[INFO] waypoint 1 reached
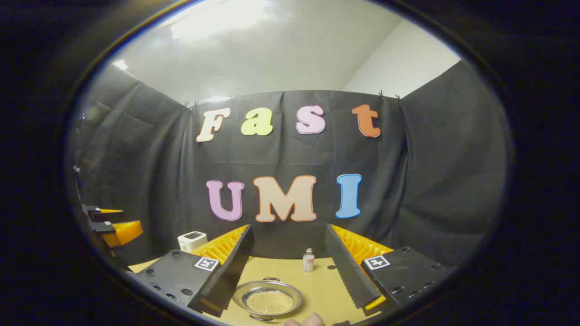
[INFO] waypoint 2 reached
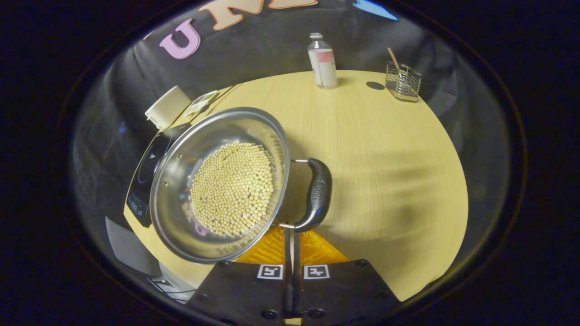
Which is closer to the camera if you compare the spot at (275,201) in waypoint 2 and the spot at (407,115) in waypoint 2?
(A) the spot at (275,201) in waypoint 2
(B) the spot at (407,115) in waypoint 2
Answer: A
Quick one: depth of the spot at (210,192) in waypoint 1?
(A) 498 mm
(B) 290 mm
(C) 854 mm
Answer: C
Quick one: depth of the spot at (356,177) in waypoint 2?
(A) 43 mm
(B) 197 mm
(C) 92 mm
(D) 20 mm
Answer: B
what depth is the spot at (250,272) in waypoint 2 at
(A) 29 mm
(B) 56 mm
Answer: B
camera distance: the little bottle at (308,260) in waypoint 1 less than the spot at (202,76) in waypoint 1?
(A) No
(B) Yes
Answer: B
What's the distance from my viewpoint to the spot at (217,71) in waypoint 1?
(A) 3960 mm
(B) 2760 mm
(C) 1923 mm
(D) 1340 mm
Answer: D
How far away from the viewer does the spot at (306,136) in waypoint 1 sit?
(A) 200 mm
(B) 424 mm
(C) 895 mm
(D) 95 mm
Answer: C
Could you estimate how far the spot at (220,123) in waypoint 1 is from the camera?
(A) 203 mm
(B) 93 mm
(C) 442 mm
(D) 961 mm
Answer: D
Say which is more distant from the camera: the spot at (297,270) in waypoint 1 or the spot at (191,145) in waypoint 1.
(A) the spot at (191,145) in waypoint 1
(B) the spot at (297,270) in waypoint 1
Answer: A
